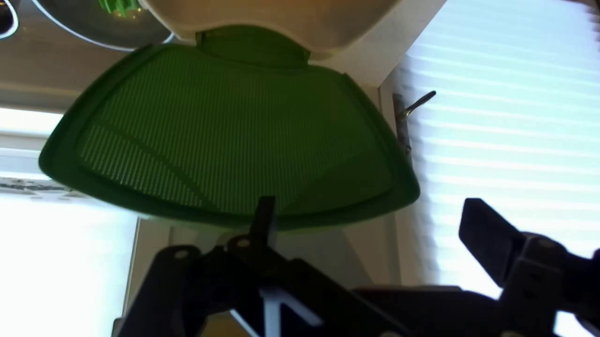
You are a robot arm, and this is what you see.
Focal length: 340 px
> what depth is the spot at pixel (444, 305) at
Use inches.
around 3.5 in
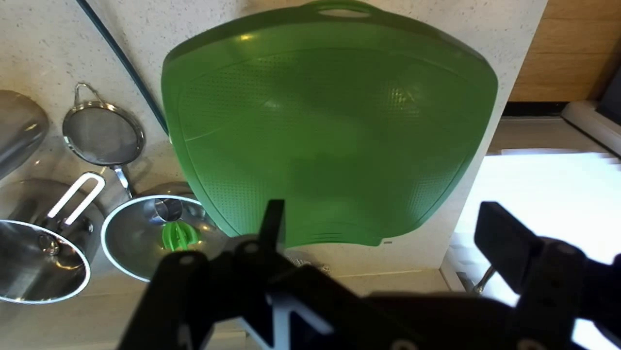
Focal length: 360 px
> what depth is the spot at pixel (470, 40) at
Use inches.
around 18.7 in
